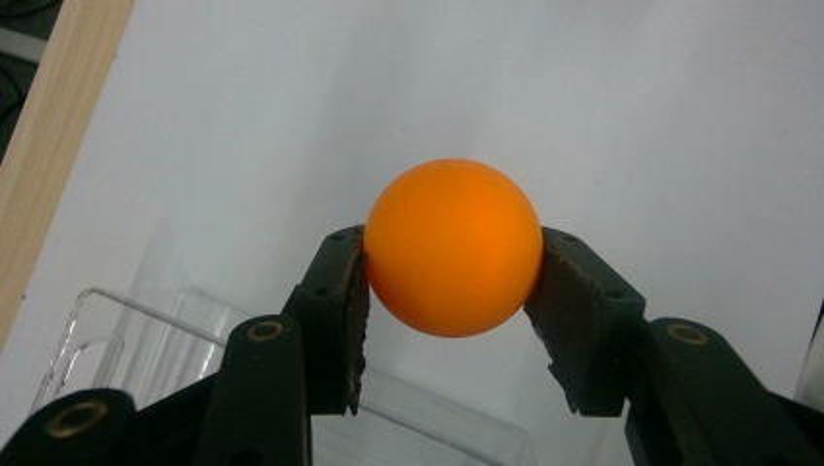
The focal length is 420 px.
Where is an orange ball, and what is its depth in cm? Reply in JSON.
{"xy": [453, 237], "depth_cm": 7.5}
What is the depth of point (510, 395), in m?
0.258
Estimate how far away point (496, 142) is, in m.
0.272
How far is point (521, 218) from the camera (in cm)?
8.0
